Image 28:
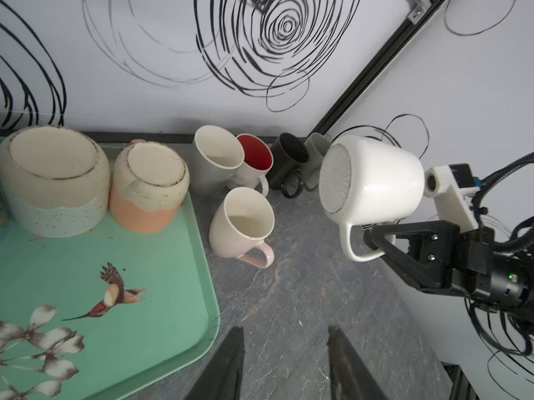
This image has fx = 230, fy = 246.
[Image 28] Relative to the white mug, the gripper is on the left.
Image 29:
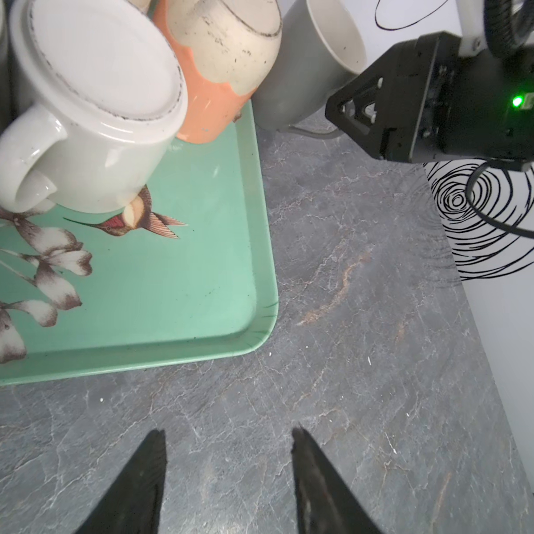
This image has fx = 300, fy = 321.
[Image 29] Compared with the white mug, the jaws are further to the right in the image.
